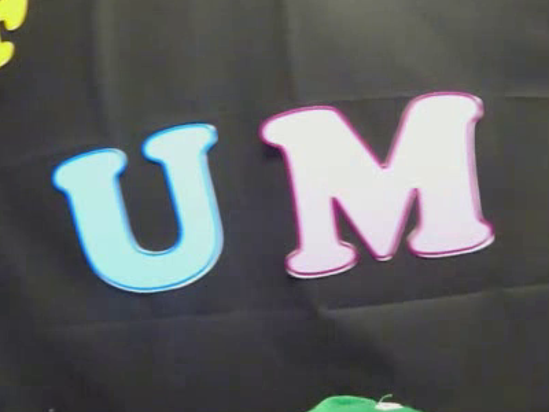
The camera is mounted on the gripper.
The distance between the lens and the spot at pixel (505, 273) is 0.710 m.
The range from the camera to the spot at pixel (287, 179) is 0.746 m.
Relative to the camera, the spot at pixel (199, 144) sits at a depth of 0.762 m.
The camera sees the spot at pixel (330, 276) at a depth of 0.763 m.
The distance separating the spot at pixel (505, 273) and the spot at pixel (40, 166) is roughly 0.913 m.
The estimated depth of the spot at pixel (40, 166) from the camera is 0.817 m.
The vector from the spot at pixel (330, 276) to the spot at pixel (368, 341) has a length of 0.158 m.
